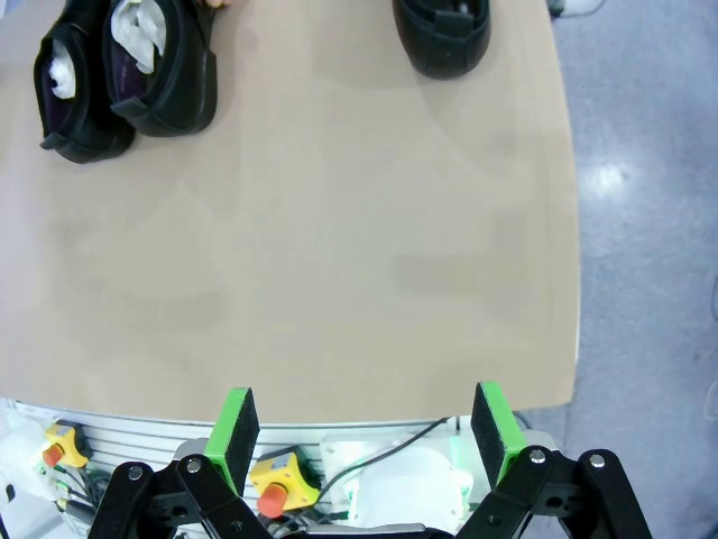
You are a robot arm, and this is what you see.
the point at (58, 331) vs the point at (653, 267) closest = point at (58, 331)
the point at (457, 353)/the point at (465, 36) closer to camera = point at (465, 36)
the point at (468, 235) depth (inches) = 13.2
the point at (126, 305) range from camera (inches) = 15.7
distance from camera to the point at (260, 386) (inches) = 15.6
